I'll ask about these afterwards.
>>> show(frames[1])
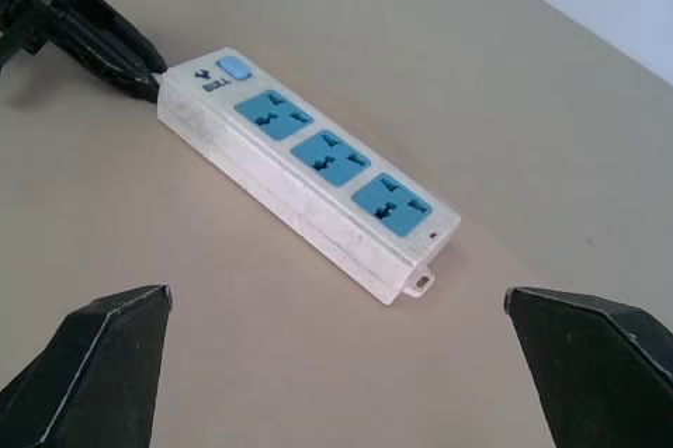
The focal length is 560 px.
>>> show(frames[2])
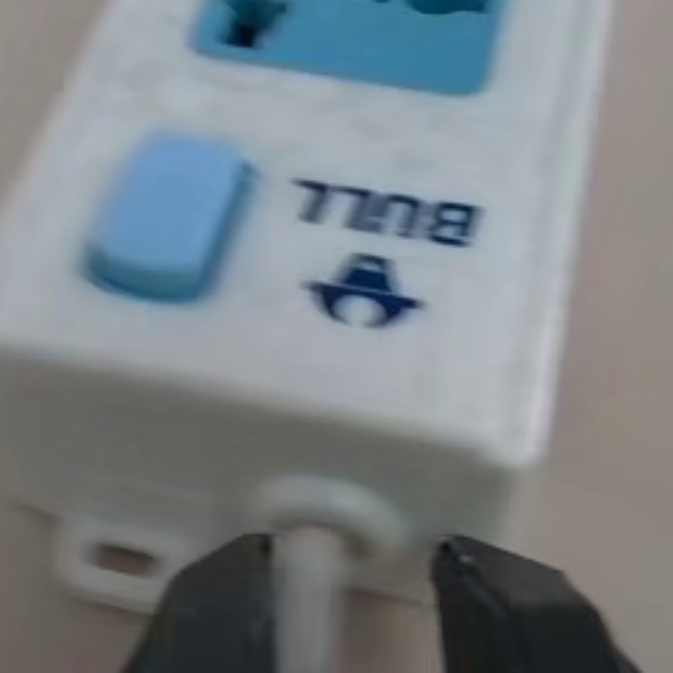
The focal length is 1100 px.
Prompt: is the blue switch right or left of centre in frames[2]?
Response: Left.

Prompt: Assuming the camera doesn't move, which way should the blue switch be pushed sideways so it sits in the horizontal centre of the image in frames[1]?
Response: Right.

